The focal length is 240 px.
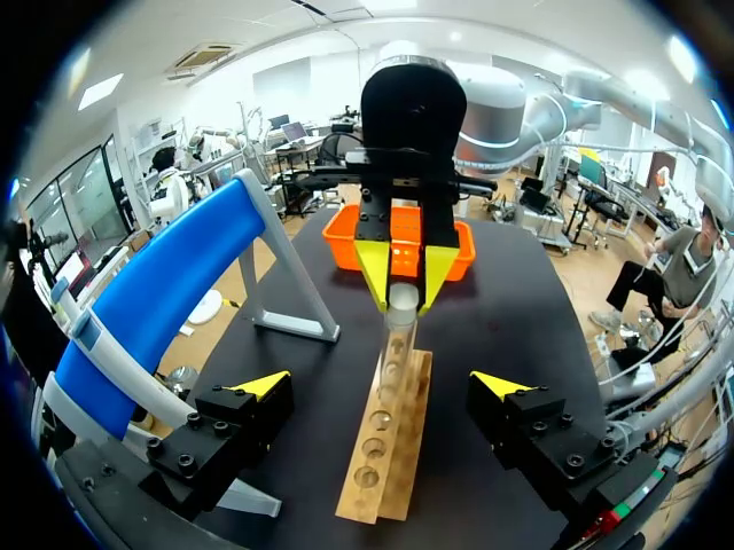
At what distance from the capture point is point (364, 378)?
334 millimetres

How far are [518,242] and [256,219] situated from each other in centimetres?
63.9

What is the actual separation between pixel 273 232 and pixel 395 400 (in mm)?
228

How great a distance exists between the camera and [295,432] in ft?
0.886

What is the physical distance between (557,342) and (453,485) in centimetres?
30.9

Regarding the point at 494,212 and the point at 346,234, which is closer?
the point at 346,234

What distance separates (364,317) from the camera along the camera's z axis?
16.43 inches

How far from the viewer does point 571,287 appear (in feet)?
5.067

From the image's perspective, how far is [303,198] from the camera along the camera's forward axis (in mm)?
2584

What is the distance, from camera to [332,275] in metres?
0.501

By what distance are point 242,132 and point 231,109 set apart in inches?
107.06

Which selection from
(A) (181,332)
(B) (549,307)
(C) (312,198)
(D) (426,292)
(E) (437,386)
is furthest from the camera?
(C) (312,198)

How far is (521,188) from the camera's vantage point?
2.079m

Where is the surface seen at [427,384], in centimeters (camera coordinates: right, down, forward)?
(6.7, 13.4, 31.0)

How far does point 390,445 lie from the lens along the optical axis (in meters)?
0.192

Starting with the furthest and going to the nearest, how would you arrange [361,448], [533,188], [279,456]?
1. [533,188]
2. [279,456]
3. [361,448]

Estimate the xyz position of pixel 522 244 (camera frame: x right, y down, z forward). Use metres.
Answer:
(0.398, -0.116, 0.583)

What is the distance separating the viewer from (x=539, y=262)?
0.524m

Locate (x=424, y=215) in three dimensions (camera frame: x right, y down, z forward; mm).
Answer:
(35, -53, 176)

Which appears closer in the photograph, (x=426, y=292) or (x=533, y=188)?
(x=426, y=292)

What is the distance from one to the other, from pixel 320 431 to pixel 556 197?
10.502ft

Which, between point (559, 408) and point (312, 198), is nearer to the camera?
point (559, 408)

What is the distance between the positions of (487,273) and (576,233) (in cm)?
245.5
